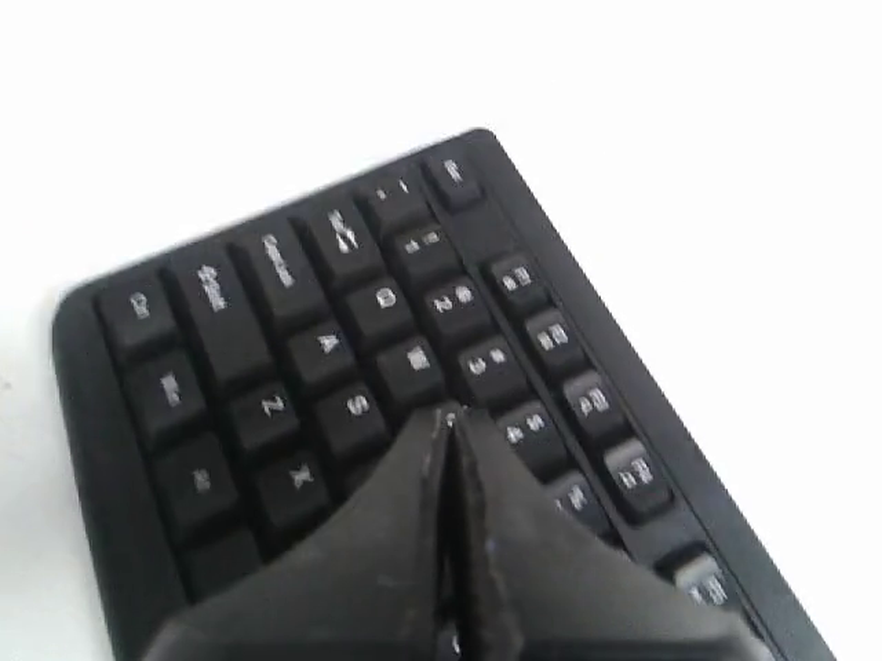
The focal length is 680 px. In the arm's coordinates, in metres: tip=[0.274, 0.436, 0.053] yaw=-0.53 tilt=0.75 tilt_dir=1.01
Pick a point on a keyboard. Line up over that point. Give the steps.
Keyboard: pixel (243, 371)
Going straight down, the gripper lands at: (433, 523)
Error right in the image ≈ -0.049 m
Error up in the image ≈ 0.035 m
Image right, in the arm's axes = (cos(yaw), sin(yaw)) = (cos(-0.53), sin(-0.53)) = (0.863, -0.506)
Image up, in the arm's axes = (-sin(yaw), cos(yaw)) = (0.506, 0.863)
Move = error right × image right + error up × image up = -0.049 × (0.863, -0.506) + 0.035 × (0.506, 0.863) = (-0.025, 0.055) m
Target = tip + move = (0.274, 0.436) + (-0.025, 0.055) = (0.249, 0.491) m
Distance to move = √((-0.025)² + 0.055²) = 0.060 m
Lined up before moving (within 0.02 m)? 0.060 ≥ 0.02, so no
